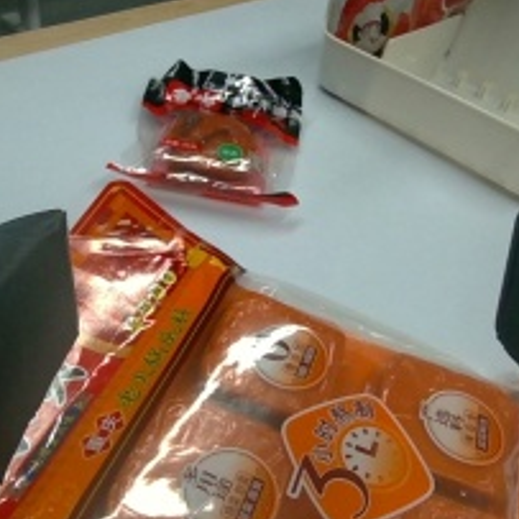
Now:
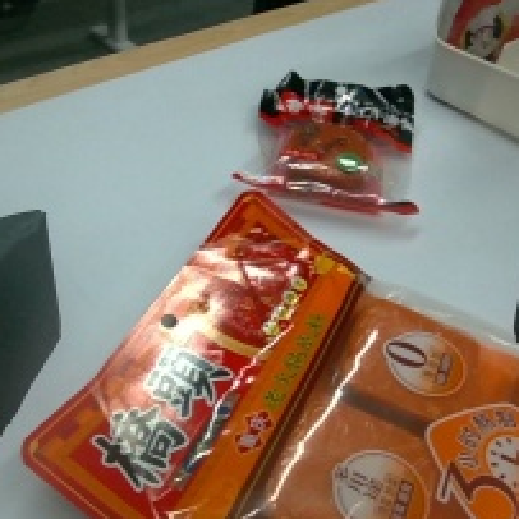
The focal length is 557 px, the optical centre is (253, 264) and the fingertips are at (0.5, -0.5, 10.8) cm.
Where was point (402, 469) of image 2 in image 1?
[255, 466]
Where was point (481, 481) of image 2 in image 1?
[334, 474]
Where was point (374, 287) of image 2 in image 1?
[246, 279]
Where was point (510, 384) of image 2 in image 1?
[371, 375]
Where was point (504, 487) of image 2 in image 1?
[356, 478]
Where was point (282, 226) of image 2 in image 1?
[153, 218]
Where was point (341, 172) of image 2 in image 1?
[221, 163]
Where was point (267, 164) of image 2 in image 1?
[144, 154]
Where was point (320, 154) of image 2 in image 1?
[201, 145]
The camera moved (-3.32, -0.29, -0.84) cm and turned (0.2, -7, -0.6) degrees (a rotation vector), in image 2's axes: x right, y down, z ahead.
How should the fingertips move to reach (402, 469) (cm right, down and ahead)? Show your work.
In image 1: (255, 466)
Lens distortion: small
With the camera's turn undone = (255, 466) rotated by (-0.2, 7, 0.6) degrees = (321, 470)
Parallax in x = 321 − 402 = -81 px
Pixels from centre = 321 − 253 = 68 px
Depth = (focal length × move right − pixels from centre × move ahead) ÷ parallax = (557 × (-3.32) − 68 × (-0.84)) ÷ (-81) = (-1849.24 − (-57.12)) ÷ (-81) = -1792.12 ÷ (-81) = 22.1 cm
Right of the camera = (x − centre x) × depth ÷ focal length = (402 − 253) × 22.1 ÷ 557 = 5.9 cm
Down from the camera = (y − centre y) × depth ÷ focal length = (469 − 264) × 22.1 ÷ 557 = 8.1 cm
Offset = (right, down, depth) − fingertips = (5.9, 8.1, 22.1) − (0.5, -0.5, 10.8) = (5.4, 8.6, 11.3) cm
Between the fingers? no
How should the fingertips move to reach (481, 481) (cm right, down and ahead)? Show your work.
In image 1: (334, 474)
Lens distortion: small
With the camera's turn undone = (334, 474) rotated by (-0.2, 7, 0.6) degrees = (403, 483)
Parallax in x = 403 − 481 = -78 px
Pixels from centre = 403 − 253 = 150 px
Depth = (focal length × move right − pixels from centre × move ahead) ÷ parallax = (557 × (-3.32) − 150 × (-0.84)) ÷ (-78) = (-1849.24 − (-126)) ÷ (-78) = -1723.24 ÷ (-78) = 22.1 cm
Right of the camera ≈ 9.2 cm
Down from the camera ≈ 8.7 cm
Offset = (right, down, depth) − fingertips = (9.2, 8.7, 22.1) − (0.5, -0.5, 10.8) = (8.7, 9.2, 11.3) cm
Between the fingers? no
